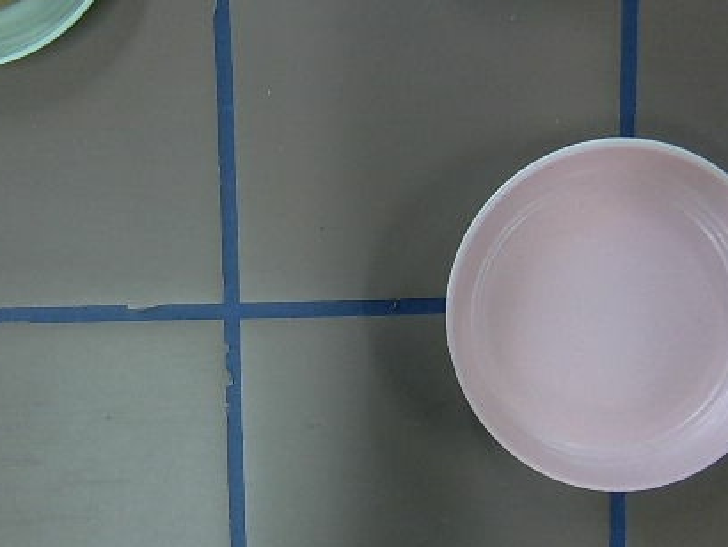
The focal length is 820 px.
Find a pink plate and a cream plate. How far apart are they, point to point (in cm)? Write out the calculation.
Pink plate: pixel (620, 309), depth ~ 50.7 cm
Cream plate: pixel (7, 34), depth ~ 48.7 cm
Difference in the image plane ~ 40.5 cm
Depth difference = 50.7 - 48.7 = 2.0 cm
Total distance = sqrt(difference in the image plane**2 + depth difference**2) = sqrt(40.5**2 + 2.0**2) = 40.5 cm
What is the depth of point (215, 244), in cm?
50.9
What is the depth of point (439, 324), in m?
0.513
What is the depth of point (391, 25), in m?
0.495
